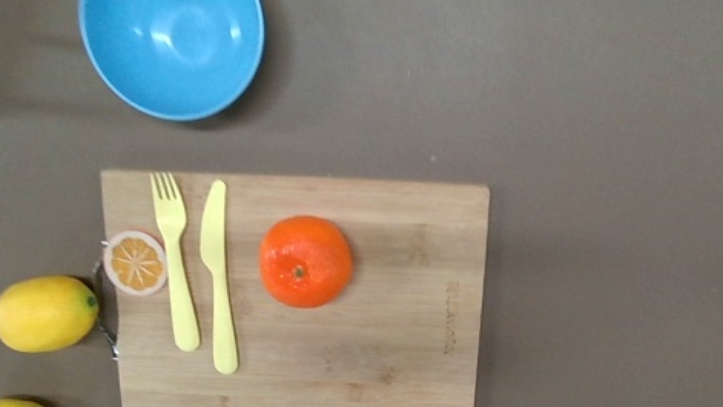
**Which has the narrower real-world width, the wooden cutting board at pixel (379,363) or the orange at pixel (304,252)?**
orange

**Assuming the orange at pixel (304,252) stays put, should the wooden cutting board at pixel (379,363) be carried down or up in the picture to reach it?**
up

